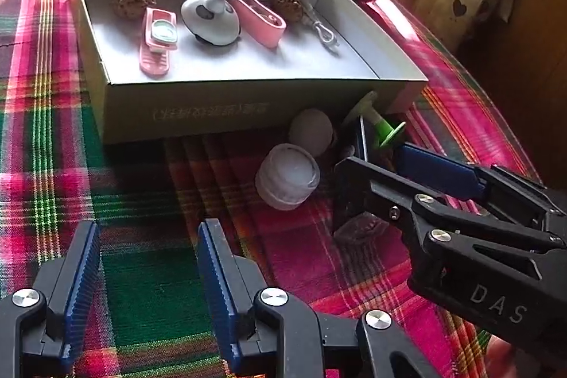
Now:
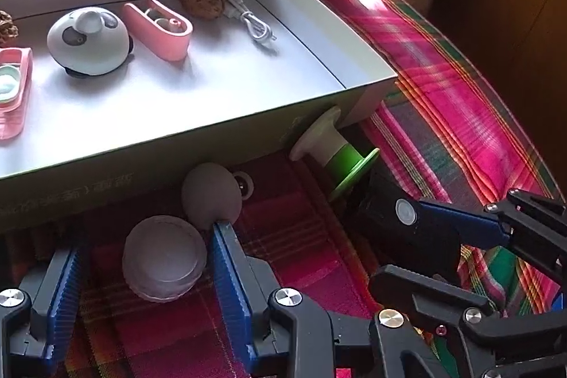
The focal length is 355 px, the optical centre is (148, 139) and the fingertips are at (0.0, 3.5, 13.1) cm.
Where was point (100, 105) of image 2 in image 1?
[223, 65]
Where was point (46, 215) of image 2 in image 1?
[198, 127]
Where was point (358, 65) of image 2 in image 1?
[399, 70]
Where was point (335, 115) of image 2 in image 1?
[374, 97]
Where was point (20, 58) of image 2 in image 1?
[169, 17]
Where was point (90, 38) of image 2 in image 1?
[216, 16]
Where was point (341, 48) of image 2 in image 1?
[388, 57]
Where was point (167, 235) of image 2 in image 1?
[294, 156]
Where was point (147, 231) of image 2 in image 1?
[281, 151]
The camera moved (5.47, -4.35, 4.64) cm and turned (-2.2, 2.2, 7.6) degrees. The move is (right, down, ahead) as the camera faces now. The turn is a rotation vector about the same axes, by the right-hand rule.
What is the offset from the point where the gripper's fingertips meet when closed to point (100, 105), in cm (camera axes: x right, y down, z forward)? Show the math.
Same point in image 1: (223, 65)
Lens distortion: small
Without the rotation = (223, 65) rotated by (2.2, -2.2, -7.6) degrees = (198, 43)
Disparity in x = 198 - 100 = 98 px
Pixels from centre = 198 - 148 = 50 px
Depth = (focal length * move right - pixels from centre * move ahead) / disparity = (355 * 5.47 - 50 * 4.64) / 98 = (1941.85 - 232) / 98 = 1709.85 / 98 = 17.4 cm
Right of the camera = (x - centre x) * depth / focal length = (100 - 148) * 17.4 / 355 = -2.4 cm
Down from the camera = (y - centre y) * depth / focal length = (105 - 139) * 17.4 / 355 = -1.7 cm
From the fingertips = (right, down, depth) - fingertips = (-2.4, -1.7, 17.4) - (0.0, 3.5, 13.1) = (-2.4, -5.2, 4.3) cm
Between the fingers? no
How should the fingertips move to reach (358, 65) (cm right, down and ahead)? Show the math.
Same point in image 1: (399, 70)
Lens distortion: too large to triangulate
Depth ~ 18.7 cm
Right of the camera ~ 13.0 cm
Down from the camera ~ -4.6 cm
From the fingertips = (right, down, depth) - fingertips = (13.0, -4.6, 18.7) - (0.0, 3.5, 13.1) = (13.0, -8.1, 5.6) cm
Between the fingers? no
